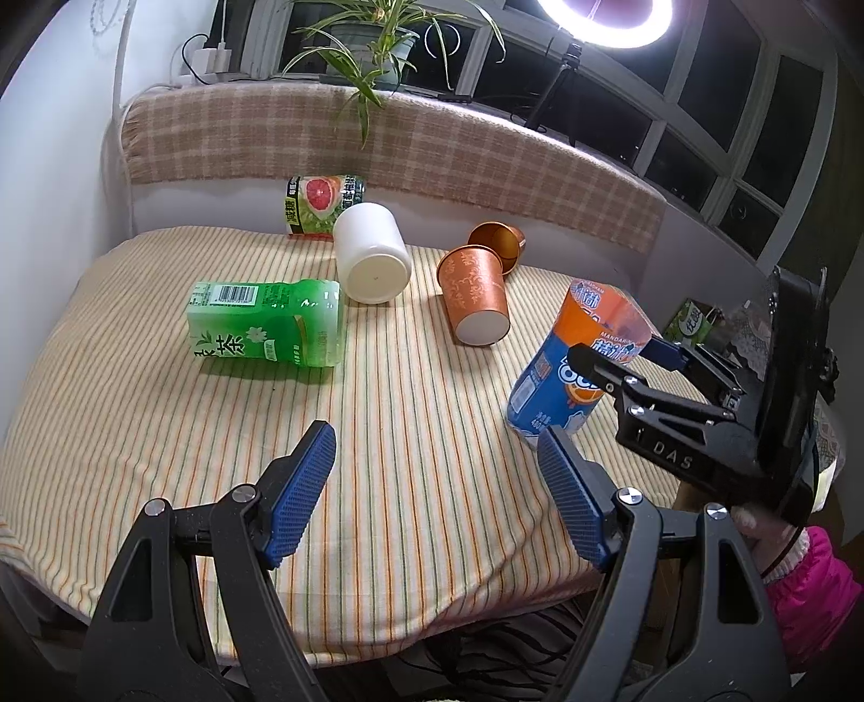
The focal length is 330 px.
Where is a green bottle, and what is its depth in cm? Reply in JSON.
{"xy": [295, 323], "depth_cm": 20.7}
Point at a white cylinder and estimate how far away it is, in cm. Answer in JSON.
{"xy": [373, 262], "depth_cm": 28.5}
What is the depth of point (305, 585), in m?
0.138
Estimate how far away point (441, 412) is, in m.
0.255
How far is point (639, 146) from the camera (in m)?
1.115
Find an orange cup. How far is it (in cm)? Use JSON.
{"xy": [469, 271], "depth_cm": 31.0}
